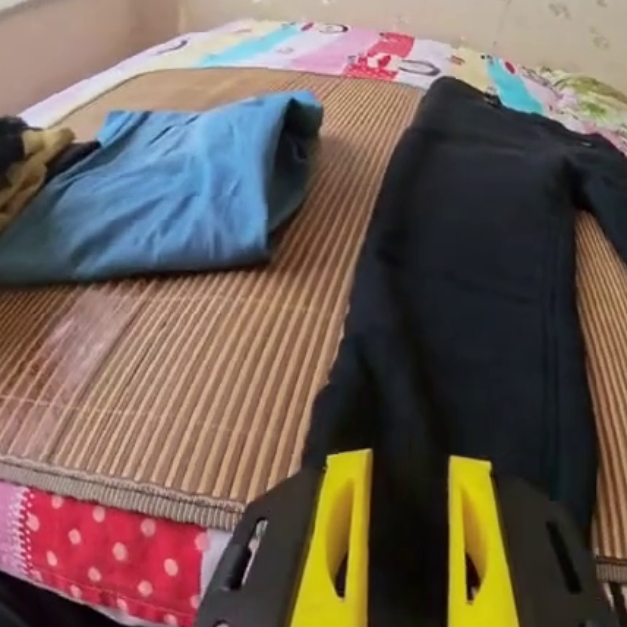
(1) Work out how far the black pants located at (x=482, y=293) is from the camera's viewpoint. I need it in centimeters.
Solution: The range from the camera to the black pants located at (x=482, y=293) is 31.4 cm.
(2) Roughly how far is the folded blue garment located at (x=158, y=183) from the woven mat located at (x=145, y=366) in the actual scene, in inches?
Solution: distance from the folded blue garment located at (x=158, y=183) to the woven mat located at (x=145, y=366) is roughly 8.8 in
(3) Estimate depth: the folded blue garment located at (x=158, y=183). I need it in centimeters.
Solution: From where the picture was taken, the folded blue garment located at (x=158, y=183) is about 41.6 cm away.
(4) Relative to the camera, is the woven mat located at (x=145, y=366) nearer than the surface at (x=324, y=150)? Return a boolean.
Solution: True
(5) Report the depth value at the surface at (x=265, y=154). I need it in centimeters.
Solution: The distance between the lens and the surface at (x=265, y=154) is 35.9 cm.
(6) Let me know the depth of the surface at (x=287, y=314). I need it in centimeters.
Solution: The z-distance from the camera to the surface at (x=287, y=314) is 30.3 cm.
